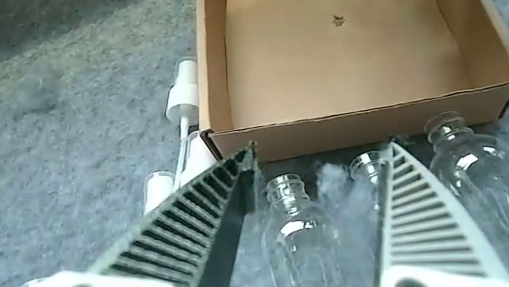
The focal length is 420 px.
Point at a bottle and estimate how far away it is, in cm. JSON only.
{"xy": [300, 241], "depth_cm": 20.9}
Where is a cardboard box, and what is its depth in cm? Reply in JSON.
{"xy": [314, 65], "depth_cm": 26.3}
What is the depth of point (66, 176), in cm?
25.9
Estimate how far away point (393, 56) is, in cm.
25.5
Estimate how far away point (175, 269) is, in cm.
8.7
